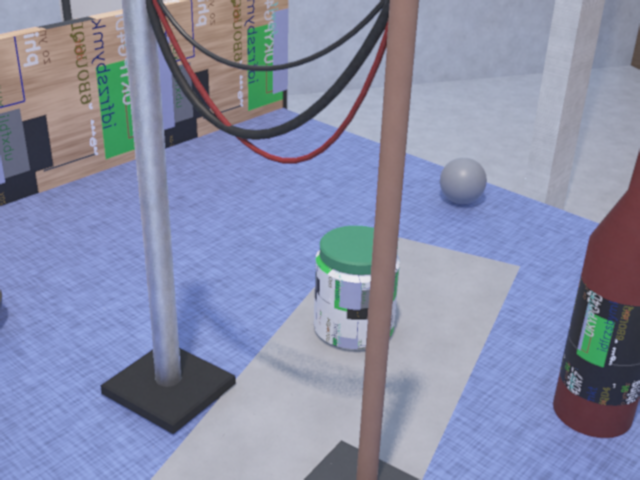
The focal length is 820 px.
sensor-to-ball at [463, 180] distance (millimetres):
1138
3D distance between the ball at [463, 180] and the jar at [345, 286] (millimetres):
376
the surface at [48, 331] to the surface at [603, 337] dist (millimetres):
569
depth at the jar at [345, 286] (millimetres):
830
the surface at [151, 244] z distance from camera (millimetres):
713
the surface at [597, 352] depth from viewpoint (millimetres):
728
